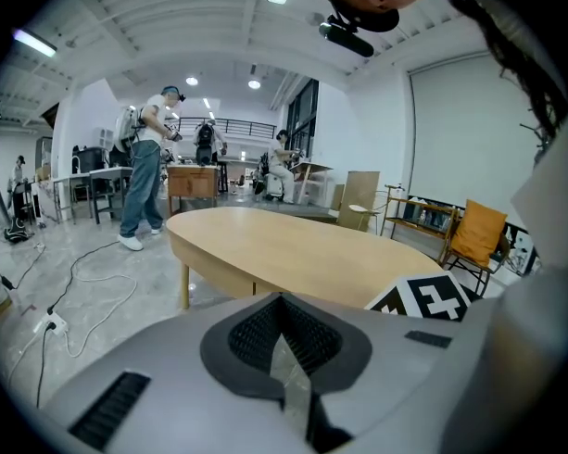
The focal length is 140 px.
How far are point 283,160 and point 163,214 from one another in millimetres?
2184

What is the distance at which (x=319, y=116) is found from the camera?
2.842 metres

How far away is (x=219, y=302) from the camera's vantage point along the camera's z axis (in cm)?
63.7

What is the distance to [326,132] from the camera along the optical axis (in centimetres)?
266.0

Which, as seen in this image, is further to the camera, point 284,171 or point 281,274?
point 284,171

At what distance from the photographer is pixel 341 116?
2.162 m

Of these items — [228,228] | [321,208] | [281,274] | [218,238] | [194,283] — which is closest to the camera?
[281,274]

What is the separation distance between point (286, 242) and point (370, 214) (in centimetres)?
147.6

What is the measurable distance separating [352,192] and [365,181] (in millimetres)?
290

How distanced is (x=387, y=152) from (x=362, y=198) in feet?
2.404

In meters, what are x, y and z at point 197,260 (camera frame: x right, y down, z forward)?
(-0.235, 0.094, 0.341)

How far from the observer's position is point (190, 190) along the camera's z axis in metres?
1.439

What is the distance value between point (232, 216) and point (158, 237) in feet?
3.951

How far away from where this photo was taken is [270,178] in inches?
101.88

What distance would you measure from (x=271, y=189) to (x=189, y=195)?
5.017 feet

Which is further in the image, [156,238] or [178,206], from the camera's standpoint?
[178,206]

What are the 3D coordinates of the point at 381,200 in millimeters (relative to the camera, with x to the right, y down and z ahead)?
(1282, -342, 1622)

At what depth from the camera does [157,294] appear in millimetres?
560

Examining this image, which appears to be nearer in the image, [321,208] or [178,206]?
[178,206]

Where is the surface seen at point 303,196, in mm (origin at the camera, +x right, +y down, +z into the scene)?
(358, -554, 2520)

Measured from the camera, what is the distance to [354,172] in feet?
6.644

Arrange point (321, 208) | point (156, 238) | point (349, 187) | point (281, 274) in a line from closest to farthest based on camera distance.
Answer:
point (281, 274) < point (156, 238) < point (349, 187) < point (321, 208)

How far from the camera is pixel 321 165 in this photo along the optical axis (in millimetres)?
2164
